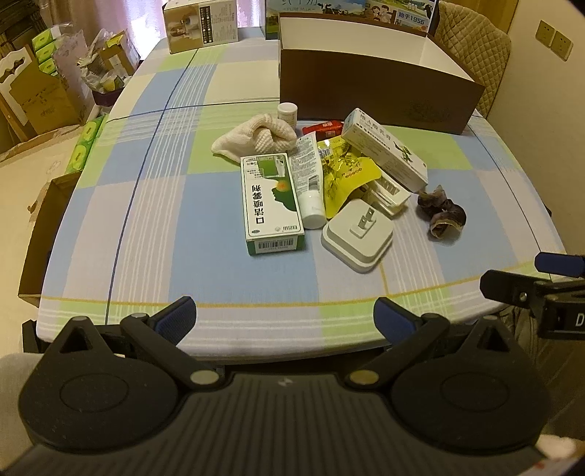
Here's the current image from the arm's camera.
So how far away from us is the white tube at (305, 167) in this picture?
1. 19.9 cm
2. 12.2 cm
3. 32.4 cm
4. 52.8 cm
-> 3
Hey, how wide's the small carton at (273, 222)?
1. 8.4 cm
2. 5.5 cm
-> 2
